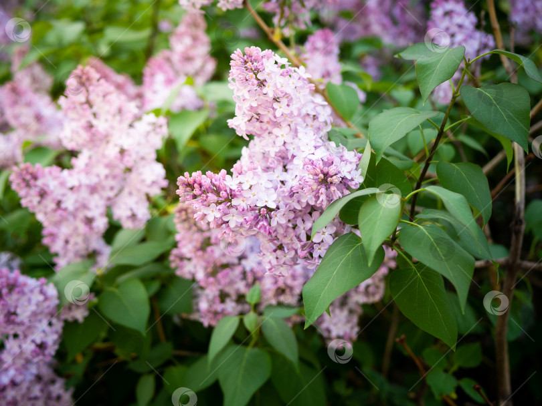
Input: How long would the leaf stem located at 437,140 be if I held it up to a ruler, in cm?
Output: It measures roughly 12 centimeters.
Input: Depth of the leaf stem located at 437,140 from the viewer, in cm?
Output: Around 44 centimeters.
